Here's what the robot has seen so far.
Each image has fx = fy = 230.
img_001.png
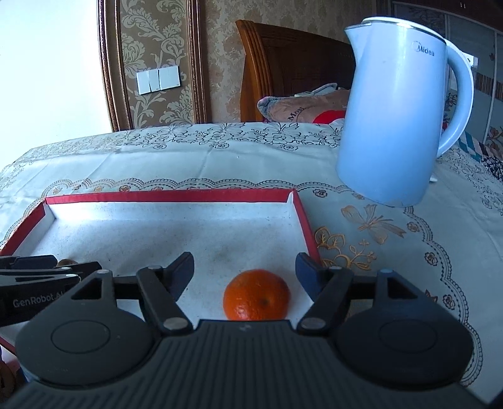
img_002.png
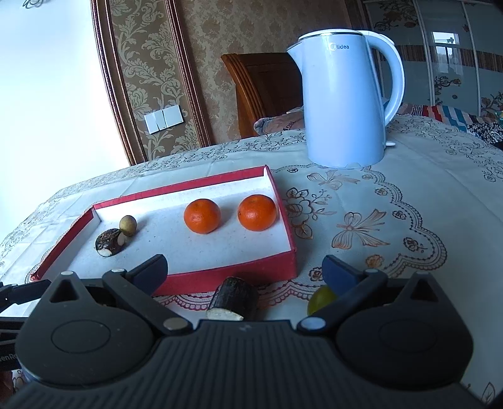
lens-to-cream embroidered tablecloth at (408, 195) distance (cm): 25
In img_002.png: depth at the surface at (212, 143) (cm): 121
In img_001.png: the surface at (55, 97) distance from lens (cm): 58
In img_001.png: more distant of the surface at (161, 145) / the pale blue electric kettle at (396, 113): surface at (161, 145)
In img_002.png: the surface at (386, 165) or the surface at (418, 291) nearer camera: surface at (418, 291)
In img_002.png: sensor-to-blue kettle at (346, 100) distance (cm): 32
